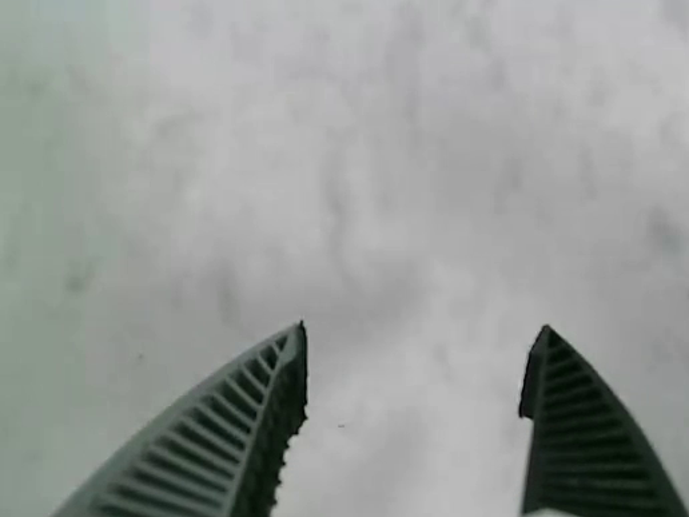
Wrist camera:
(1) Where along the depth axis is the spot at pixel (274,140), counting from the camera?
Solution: 17.7 centimeters.
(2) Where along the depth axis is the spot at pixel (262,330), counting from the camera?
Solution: 17.3 centimeters.
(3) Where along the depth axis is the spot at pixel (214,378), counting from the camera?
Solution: 10.8 centimeters.
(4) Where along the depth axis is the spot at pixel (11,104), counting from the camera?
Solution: 18.9 centimeters.
